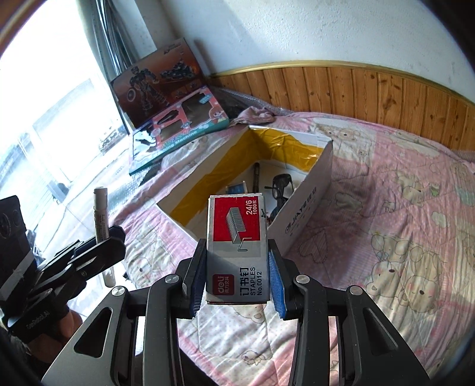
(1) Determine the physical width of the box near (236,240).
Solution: 1.4 in.
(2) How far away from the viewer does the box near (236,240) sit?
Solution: 4.3 in.
